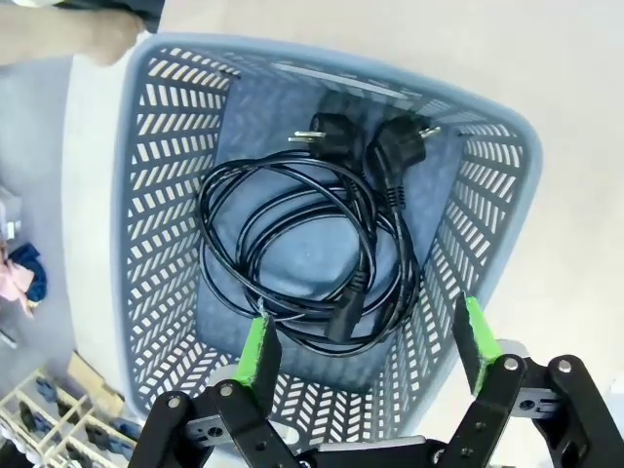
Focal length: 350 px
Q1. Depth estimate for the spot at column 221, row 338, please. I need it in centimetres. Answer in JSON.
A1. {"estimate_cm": 37.0}

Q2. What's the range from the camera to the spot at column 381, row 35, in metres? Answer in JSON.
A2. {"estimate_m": 0.245}

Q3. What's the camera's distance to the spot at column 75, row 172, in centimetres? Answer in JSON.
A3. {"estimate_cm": 146.0}

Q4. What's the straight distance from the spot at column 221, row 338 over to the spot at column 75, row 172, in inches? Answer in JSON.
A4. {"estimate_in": 62.9}

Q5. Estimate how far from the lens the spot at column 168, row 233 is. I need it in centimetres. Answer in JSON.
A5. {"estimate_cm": 26.6}

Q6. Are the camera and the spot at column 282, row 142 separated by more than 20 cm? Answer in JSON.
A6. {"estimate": true}

